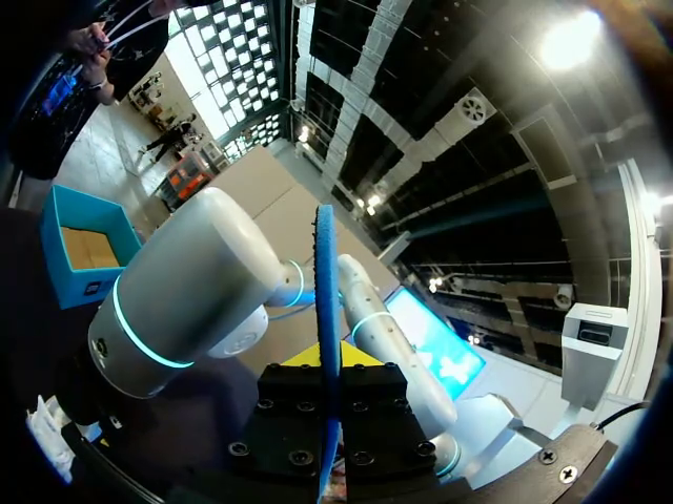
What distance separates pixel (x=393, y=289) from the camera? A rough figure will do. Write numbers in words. Seven feet
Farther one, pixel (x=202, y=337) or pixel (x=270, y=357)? Pixel (x=270, y=357)
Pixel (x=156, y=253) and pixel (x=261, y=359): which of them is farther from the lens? Pixel (x=261, y=359)
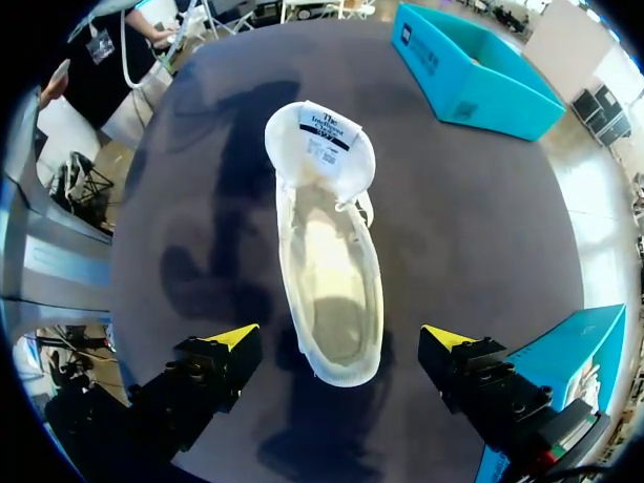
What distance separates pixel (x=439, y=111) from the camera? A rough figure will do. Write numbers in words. One foot
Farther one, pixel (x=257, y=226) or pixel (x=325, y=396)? Pixel (x=257, y=226)
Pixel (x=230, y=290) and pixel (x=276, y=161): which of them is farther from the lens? Pixel (x=230, y=290)
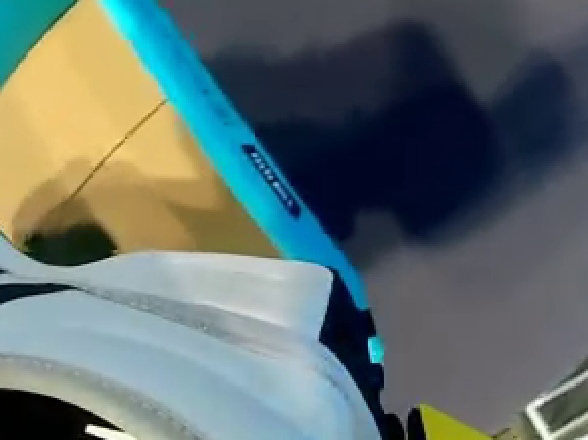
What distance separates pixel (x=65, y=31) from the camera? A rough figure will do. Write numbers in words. One foot
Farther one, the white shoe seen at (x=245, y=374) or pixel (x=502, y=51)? Pixel (x=502, y=51)
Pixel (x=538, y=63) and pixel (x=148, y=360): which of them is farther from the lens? Pixel (x=538, y=63)
